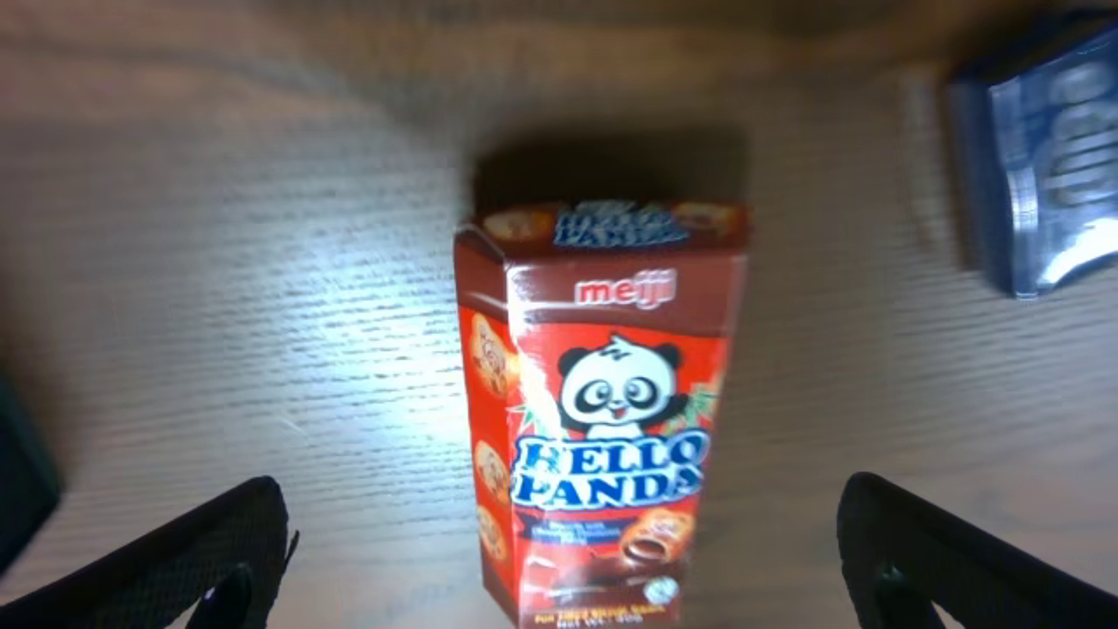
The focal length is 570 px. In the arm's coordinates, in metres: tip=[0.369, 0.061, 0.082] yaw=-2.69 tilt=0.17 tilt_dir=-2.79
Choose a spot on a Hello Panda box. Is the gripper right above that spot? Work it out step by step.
Hello Panda box: at (600, 280)
Going straight down, the gripper lands at: (520, 364)
Offset right in the image ≈ 0.019 m
Offset up in the image ≈ 0.022 m
Image right, in the arm's axes = (cos(yaw), sin(yaw)) = (cos(-2.69), sin(-2.69)) = (-0.900, -0.436)
Image up, in the arm's axes = (-sin(yaw), cos(yaw)) = (0.436, -0.900)
Move = offset right × image right + offset up × image up = 0.019 × (-0.900, -0.436) + 0.022 × (0.436, -0.900) = (-0.008, -0.028) m
Goal = tip + move = (0.369, 0.061) + (-0.008, -0.028) = (0.361, 0.033) m
Length of the move = √((-0.008)² + (-0.028)²) = 0.029 m
Lined up (within 0.02 m)? 0.029 ≥ 0.02, so no
